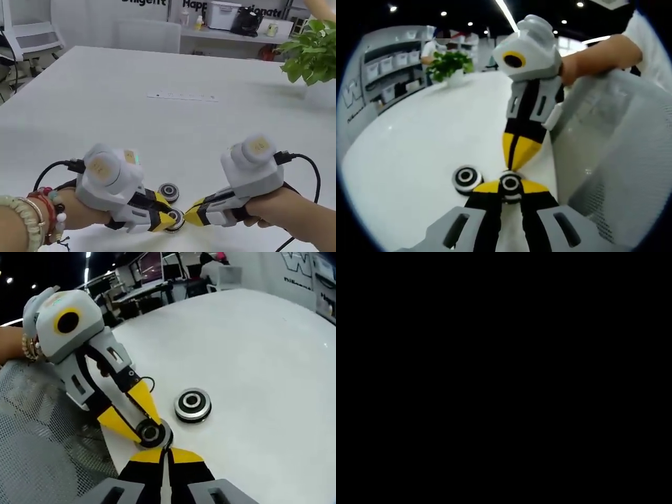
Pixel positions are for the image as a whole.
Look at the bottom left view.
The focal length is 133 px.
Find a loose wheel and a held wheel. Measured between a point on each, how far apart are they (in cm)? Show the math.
Loose wheel: pixel (192, 404), depth ≈ 14.6 cm
Held wheel: pixel (153, 433), depth ≈ 13.1 cm
Gap across the image ≈ 5.1 cm
Depth gap = 14.6 - 13.1 = 1.5 cm
Total distance = sqrt(gap across the image^2 + depth gap^2) = sqrt(5.1^2 + 1.5^2) = 5.3 cm
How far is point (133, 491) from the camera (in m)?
0.044
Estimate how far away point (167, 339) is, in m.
0.303
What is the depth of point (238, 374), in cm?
18.2
